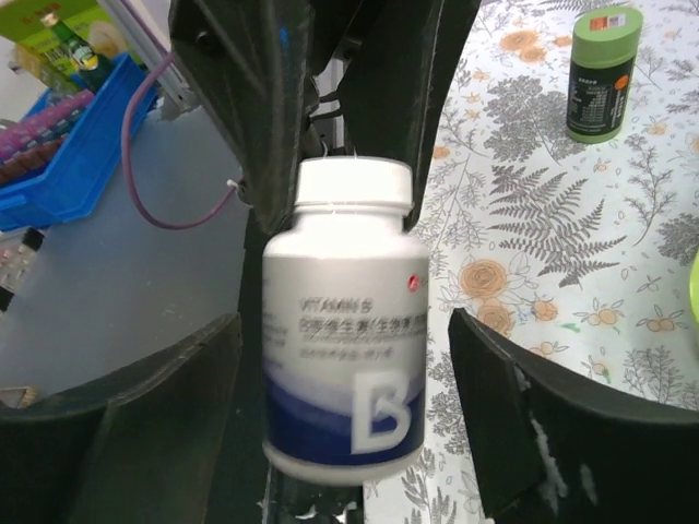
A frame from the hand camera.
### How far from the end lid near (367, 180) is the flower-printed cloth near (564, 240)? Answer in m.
approximately 0.310 metres

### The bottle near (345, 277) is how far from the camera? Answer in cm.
approximately 10.9 centimetres

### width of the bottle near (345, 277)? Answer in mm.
approximately 47 millimetres

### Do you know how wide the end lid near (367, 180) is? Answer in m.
approximately 0.013 metres

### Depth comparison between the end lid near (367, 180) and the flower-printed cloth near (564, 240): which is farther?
the flower-printed cloth

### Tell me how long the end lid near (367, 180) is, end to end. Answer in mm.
approximately 32 millimetres

